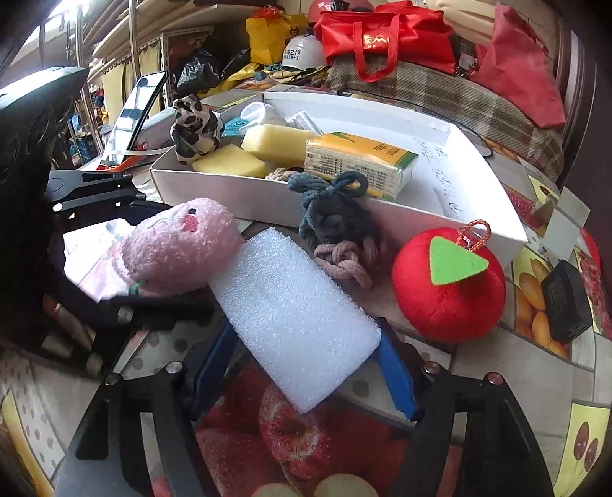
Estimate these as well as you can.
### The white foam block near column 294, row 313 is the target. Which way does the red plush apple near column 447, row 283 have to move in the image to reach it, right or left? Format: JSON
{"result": "left"}

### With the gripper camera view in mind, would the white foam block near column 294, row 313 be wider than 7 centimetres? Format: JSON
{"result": false}

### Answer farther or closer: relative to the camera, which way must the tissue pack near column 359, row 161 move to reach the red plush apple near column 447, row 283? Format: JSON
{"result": "closer"}

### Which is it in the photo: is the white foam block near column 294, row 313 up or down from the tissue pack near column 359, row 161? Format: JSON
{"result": "down"}

